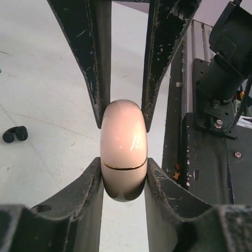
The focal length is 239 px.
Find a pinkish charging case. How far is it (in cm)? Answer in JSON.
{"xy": [124, 141], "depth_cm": 10.9}
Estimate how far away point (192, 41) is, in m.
0.556
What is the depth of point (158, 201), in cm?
8.2
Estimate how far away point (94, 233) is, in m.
0.091
